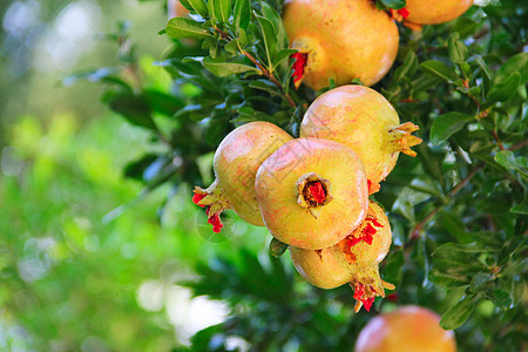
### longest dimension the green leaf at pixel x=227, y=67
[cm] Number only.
4.5

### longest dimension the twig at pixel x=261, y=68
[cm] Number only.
9.0

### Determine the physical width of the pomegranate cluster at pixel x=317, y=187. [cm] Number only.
14.7

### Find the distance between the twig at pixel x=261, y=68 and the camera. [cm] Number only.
64.1

